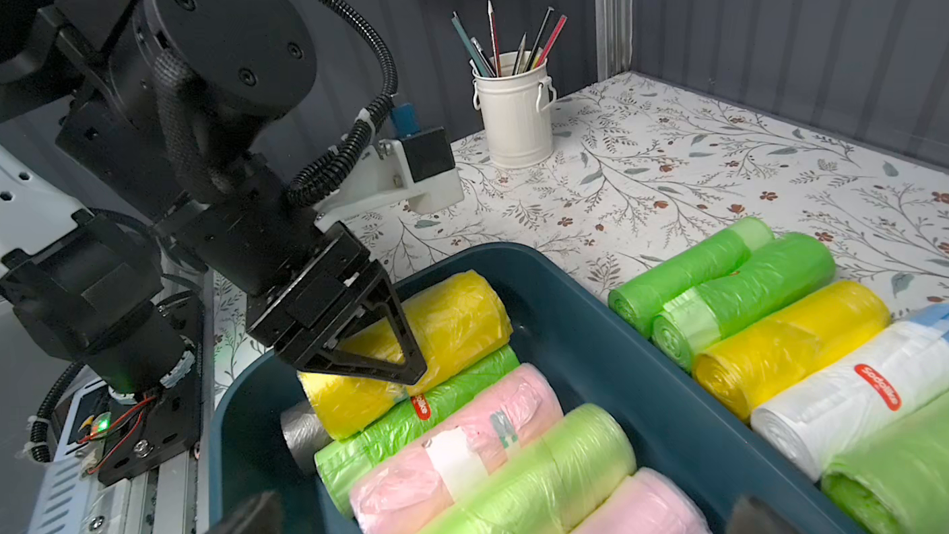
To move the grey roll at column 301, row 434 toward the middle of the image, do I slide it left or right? right
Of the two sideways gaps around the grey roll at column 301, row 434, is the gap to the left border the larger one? no
